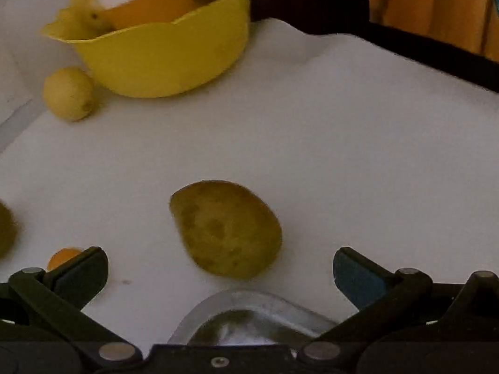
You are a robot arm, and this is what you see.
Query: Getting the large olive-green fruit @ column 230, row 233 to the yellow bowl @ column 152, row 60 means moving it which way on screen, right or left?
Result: left
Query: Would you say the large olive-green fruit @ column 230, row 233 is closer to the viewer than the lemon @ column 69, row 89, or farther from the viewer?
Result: closer
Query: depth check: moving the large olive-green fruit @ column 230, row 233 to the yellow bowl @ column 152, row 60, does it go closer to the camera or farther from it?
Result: farther
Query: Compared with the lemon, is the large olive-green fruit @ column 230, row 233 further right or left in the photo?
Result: right
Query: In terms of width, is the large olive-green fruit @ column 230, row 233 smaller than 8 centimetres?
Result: yes
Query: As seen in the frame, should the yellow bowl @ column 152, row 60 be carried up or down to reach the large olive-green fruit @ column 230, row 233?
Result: down
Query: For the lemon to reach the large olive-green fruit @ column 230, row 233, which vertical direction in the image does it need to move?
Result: down
